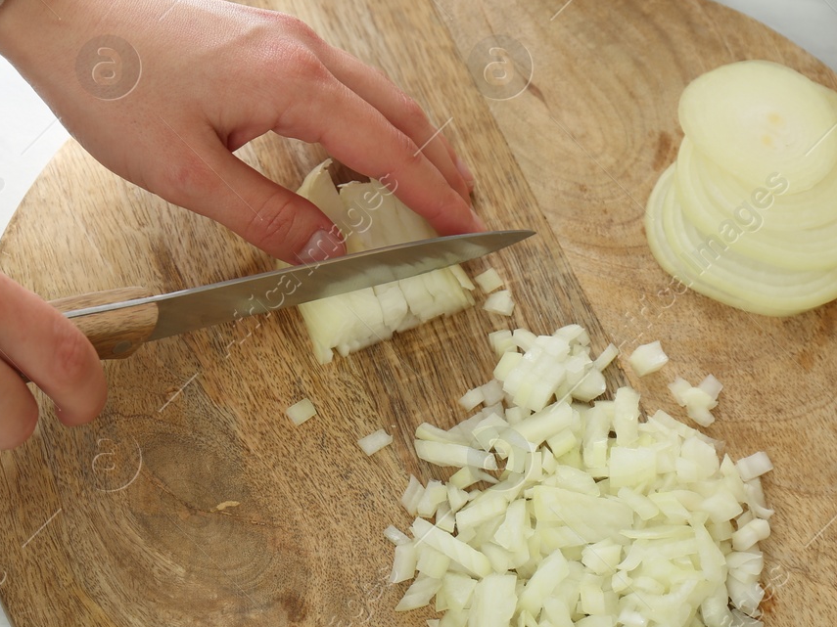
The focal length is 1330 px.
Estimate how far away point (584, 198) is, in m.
0.460
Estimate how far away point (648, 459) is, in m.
0.415
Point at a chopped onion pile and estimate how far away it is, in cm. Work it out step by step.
Position in the image: (583, 529)
Edge pixels: (414, 438), (759, 623)
Apparent size = √((759 - 414)² + (623 - 438)²) = 391 px
Actual size ≈ 12.1 cm
Depth = focal length × actual size / apparent size = 1330 × 12.1 / 391 = 41.2 cm
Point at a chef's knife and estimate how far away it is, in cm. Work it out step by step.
Position in the image: (261, 291)
Edge pixels: (77, 324), (529, 235)
Apparent size = √((529 - 77)² + (324 - 235)²) = 461 px
Actual size ≈ 14.2 cm
Depth = focal length × actual size / apparent size = 1330 × 14.2 / 461 = 41.0 cm
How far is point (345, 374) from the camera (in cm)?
43.6
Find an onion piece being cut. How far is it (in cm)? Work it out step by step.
Position in the image: (379, 300)
Edge pixels: (330, 159), (390, 336)
Apparent size = √((390 - 330)² + (336 - 159)²) = 187 px
Actual size ≈ 6.1 cm
Depth = focal length × actual size / apparent size = 1330 × 6.1 / 187 = 43.4 cm
